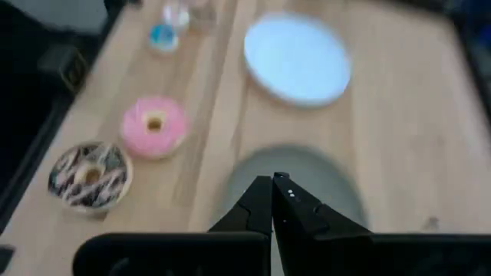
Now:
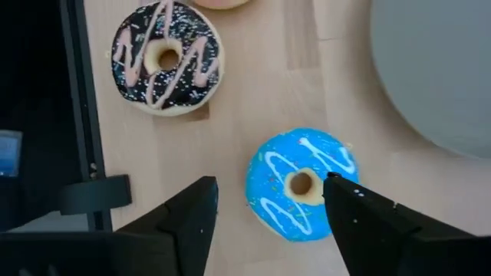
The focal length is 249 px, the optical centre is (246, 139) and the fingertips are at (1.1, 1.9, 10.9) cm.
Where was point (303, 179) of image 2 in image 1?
out of view
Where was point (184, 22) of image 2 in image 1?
[112, 158]
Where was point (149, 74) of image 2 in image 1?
[73, 181]
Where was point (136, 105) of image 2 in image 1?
[55, 197]
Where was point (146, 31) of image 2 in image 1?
[88, 154]
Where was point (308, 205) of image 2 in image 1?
out of view
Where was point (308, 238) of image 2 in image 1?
out of view
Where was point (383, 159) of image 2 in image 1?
out of view
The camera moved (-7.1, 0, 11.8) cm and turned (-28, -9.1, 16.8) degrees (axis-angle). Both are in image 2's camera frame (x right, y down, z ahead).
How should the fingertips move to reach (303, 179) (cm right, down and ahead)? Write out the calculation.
Match in image 1: out of view, so can't triangulate
Estimated depth ≈ 17.1 cm
Right of the camera = (x − centre x) × depth / focal length = (303 − 246) × 17.1 / 249 = 3.9 cm
Down from the camera = (y − centre y) × depth / focal length = (179 − 139) × 17.1 / 249 = 2.7 cm
From the fingertips = (right, down, depth) − fingertips = (3.9, 2.7, 17.1) − (1.1, 1.9, 10.9) = (2.8, 0.8, 6.2) cm
Is that point where the fingertips would close? no
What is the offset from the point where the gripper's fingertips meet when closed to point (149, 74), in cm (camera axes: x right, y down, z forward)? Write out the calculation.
Match in image 1: (73, 181)
Lens distortion: small, but the parallax is too slight for a reliable depth
Estimated depth ≈ 17.1 cm
Right of the camera = (x − centre x) × depth / focal length = (149 − 246) × 17.1 / 249 = -6.7 cm
Down from the camera = (y − centre y) × depth / focal length = (74 − 139) × 17.1 / 249 = -4.5 cm
From the fingertips = (right, down, depth) − fingertips = (-6.7, -4.5, 17.1) − (1.1, 1.9, 10.9) = (-7.8, -6.4, 6.2) cm
Is that point where the fingertips would close? no
